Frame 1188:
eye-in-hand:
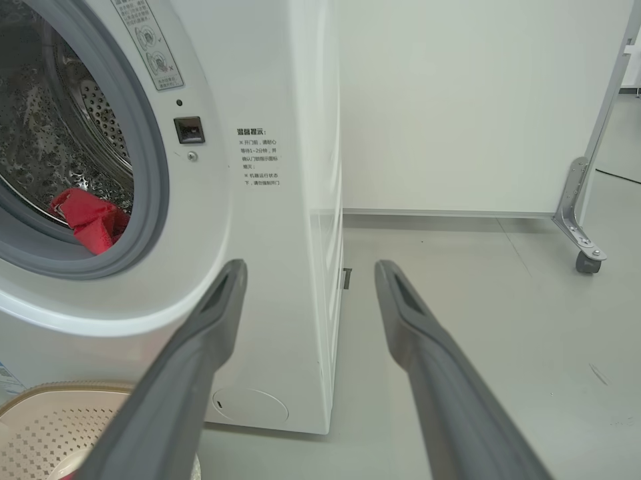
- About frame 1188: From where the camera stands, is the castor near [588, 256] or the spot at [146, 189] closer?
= spot at [146, 189]
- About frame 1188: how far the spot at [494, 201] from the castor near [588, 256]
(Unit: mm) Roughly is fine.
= 244
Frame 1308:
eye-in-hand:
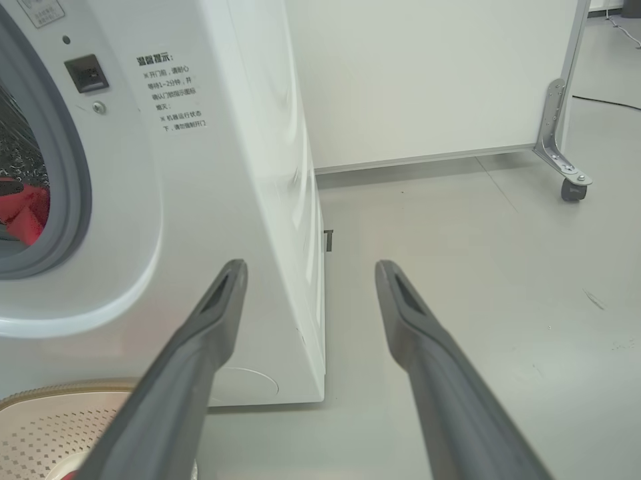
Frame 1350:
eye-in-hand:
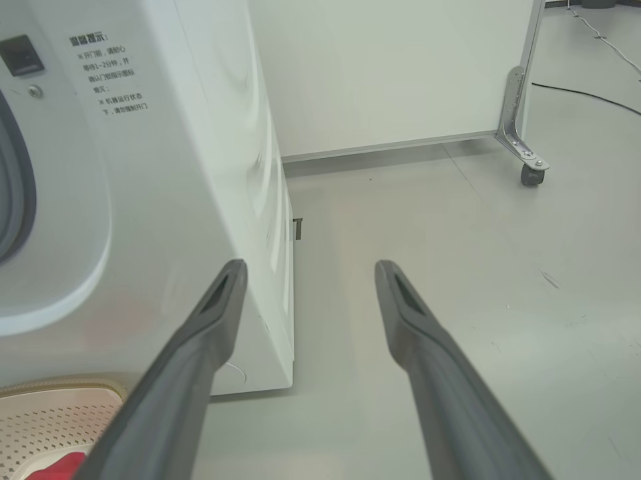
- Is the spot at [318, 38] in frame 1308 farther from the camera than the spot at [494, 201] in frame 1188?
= no
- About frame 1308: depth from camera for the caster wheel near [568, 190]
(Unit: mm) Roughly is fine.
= 783
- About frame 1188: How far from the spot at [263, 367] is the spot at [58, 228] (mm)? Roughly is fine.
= 327
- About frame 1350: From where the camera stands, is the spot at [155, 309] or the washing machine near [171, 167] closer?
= washing machine near [171, 167]
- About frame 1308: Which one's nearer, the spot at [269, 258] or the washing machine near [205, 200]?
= washing machine near [205, 200]
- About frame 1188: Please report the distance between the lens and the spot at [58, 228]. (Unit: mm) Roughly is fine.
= 409
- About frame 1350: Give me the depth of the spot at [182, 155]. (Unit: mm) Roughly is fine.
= 228
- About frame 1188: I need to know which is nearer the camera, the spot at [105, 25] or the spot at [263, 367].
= spot at [105, 25]
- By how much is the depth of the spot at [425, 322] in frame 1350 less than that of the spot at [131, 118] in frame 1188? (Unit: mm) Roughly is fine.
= 164
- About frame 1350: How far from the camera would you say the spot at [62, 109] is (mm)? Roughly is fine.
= 214
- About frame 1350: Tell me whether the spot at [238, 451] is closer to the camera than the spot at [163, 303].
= no
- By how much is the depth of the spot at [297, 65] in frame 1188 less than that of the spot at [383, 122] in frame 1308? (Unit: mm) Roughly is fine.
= 604
